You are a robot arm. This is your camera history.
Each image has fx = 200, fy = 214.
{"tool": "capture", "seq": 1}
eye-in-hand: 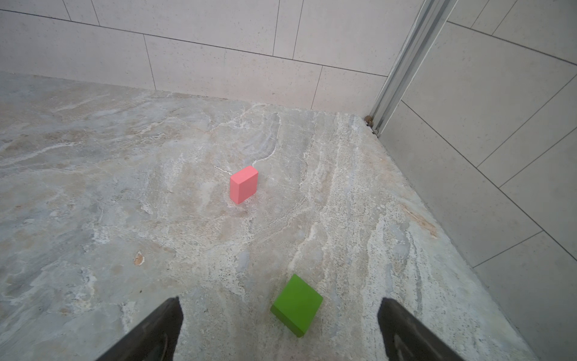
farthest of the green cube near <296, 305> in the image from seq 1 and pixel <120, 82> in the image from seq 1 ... pixel <120, 82> in the image from seq 1
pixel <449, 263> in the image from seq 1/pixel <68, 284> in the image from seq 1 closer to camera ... pixel <68, 284> in the image from seq 1
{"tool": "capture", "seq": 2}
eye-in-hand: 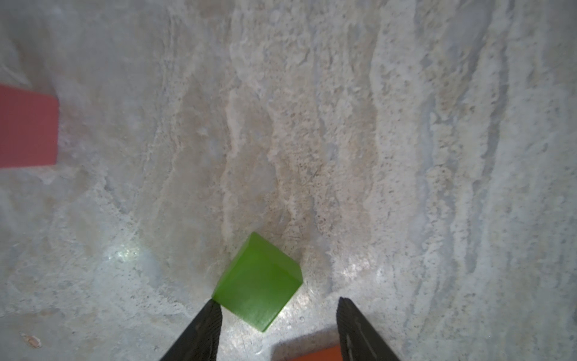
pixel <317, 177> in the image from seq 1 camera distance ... 28.9 cm
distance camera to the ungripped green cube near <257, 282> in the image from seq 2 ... 8.5 cm
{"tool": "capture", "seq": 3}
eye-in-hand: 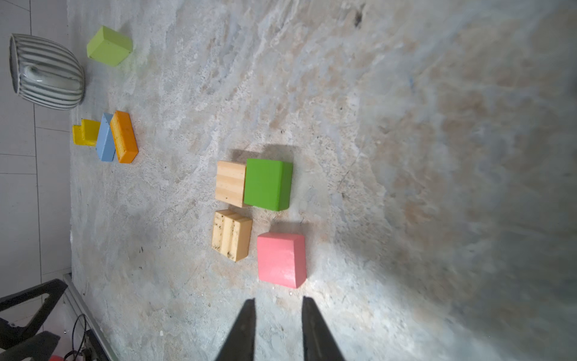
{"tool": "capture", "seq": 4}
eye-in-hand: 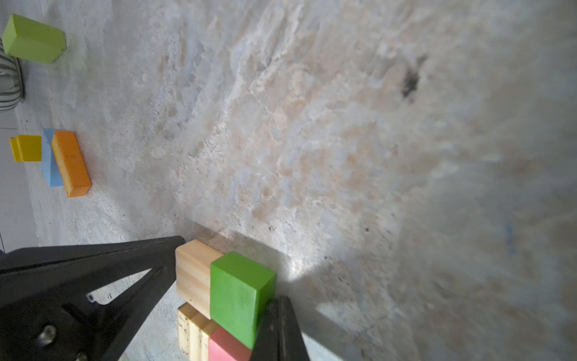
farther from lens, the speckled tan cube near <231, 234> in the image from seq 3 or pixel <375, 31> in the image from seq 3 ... the speckled tan cube near <231, 234> in the image from seq 3
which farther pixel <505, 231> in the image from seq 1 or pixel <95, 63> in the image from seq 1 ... pixel <95, 63> in the image from seq 1
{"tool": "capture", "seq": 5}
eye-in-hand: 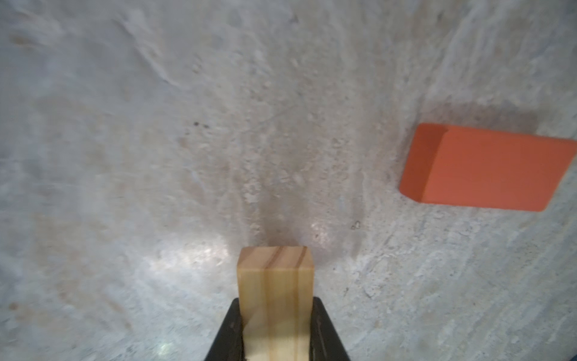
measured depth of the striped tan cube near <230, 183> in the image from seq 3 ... 15.2 cm
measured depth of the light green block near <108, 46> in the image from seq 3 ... 24.8 cm
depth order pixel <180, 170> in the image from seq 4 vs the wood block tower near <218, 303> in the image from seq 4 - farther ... pixel <180, 170> in the image from seq 4
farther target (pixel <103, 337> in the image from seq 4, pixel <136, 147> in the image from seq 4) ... pixel <136, 147> in the image from seq 4
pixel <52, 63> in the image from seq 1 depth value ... 32.9 cm
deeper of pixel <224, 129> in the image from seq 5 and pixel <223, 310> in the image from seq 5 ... pixel <223, 310> in the image from seq 5
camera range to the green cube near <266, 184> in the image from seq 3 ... 13.3 cm
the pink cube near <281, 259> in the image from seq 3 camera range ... 12.8 cm
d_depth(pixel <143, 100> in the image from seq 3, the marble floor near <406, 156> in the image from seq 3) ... 14.3 cm
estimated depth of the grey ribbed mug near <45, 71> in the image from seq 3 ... 30.6 cm
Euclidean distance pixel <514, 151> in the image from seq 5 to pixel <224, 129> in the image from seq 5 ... 11.5 cm
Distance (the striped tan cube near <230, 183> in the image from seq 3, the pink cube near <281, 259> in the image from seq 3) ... 6.4 cm
